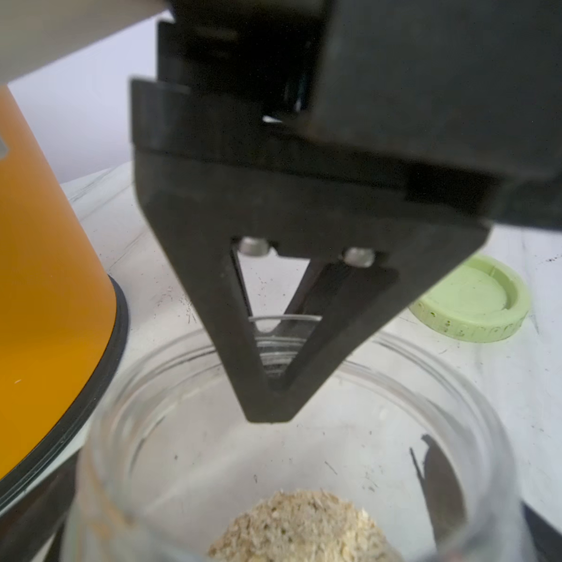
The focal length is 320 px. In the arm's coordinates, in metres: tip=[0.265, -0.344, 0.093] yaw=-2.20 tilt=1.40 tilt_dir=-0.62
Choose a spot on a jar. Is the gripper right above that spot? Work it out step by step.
Jar: pixel (395, 439)
Going straight down, the gripper lands at: (274, 455)
Error right in the image ~ 0.058 m
Error up in the image ~ 0.039 m
Image right, in the arm's axes = (cos(yaw), sin(yaw)) = (cos(-2.20), sin(-2.20)) = (-0.589, -0.808)
Image up, in the arm's axes = (-sin(yaw), cos(yaw)) = (0.808, -0.589)
Move = error right * image right + error up * image up = 0.058 * (-0.589, -0.808) + 0.039 * (0.808, -0.589) = (-0.003, -0.070) m
Target = tip + move = (0.265, -0.344) + (-0.003, -0.070) = (0.262, -0.414) m
Distance to move = sqrt((-0.003)**2 + (-0.070)**2) = 0.070 m
Lined up (within 0.02 m)? 0.070 >= 0.02, so no
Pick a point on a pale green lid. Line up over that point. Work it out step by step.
Pale green lid: pixel (476, 307)
Going straight down, the gripper lands at: (274, 455)
Error right in the image ~ 0.137 m
Error up in the image ~ 0.117 m
Image right, in the arm's axes = (cos(yaw), sin(yaw)) = (cos(-2.20), sin(-2.20)) = (-0.589, -0.808)
Image up, in the arm's axes = (-sin(yaw), cos(yaw)) = (0.808, -0.589)
Move = error right * image right + error up * image up = 0.137 * (-0.589, -0.808) + 0.117 * (0.808, -0.589) = (0.014, -0.180) m
Target = tip + move = (0.265, -0.344) + (0.014, -0.180) = (0.279, -0.524) m
Distance to move = sqrt(0.014**2 + (-0.180)**2) = 0.181 m
Lined up before moving (within 0.02 m)? 0.181 >= 0.02, so no
